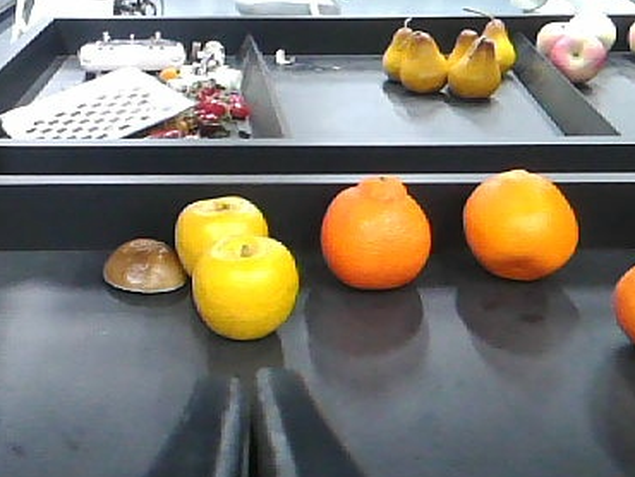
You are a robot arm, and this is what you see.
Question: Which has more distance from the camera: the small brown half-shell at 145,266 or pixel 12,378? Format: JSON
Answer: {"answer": "small brown half-shell at 145,266"}

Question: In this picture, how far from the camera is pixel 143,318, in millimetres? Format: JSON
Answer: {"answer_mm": 666}

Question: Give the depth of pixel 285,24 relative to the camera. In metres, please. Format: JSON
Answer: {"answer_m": 1.498}

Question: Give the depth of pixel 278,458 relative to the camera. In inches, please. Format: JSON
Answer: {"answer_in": 3.6}

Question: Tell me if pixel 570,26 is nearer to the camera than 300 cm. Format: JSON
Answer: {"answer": true}

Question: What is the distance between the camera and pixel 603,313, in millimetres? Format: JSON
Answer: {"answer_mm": 708}

